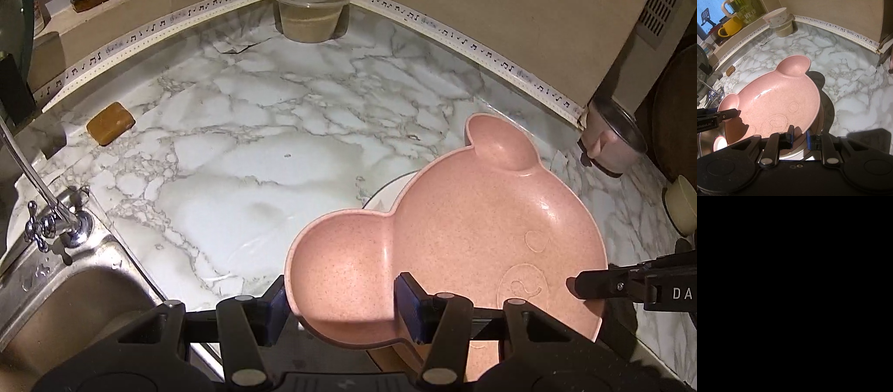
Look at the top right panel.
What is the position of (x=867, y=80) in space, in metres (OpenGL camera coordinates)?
(0.181, 0.046, -0.240)

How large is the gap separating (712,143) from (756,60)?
482 mm

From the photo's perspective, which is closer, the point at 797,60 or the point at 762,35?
the point at 797,60

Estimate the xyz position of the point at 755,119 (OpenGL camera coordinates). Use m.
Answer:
(-0.076, -0.039, -0.200)

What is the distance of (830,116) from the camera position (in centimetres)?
23.1

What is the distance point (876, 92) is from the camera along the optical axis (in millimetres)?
217

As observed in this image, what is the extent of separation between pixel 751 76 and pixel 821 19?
32.3 centimetres

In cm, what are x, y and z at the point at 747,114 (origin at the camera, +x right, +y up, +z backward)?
(-9.4, -3.2, -20.8)

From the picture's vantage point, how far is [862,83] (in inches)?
9.51

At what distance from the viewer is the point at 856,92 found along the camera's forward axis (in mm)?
236

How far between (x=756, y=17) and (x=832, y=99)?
1.678 feet

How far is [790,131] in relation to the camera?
11.7 cm

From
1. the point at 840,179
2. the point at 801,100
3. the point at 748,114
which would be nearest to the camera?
the point at 840,179

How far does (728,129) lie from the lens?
0.594 feet

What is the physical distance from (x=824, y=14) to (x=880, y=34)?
0.19 meters

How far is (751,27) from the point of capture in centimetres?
43.6

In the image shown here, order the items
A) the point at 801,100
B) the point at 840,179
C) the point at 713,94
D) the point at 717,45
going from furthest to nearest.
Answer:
the point at 717,45
the point at 713,94
the point at 801,100
the point at 840,179

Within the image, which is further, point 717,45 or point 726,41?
point 717,45

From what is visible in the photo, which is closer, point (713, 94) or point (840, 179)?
point (840, 179)

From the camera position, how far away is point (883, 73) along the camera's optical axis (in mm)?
231

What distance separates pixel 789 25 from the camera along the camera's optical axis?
0.42 meters

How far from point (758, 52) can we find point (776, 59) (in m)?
0.14

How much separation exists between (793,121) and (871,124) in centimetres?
16.4
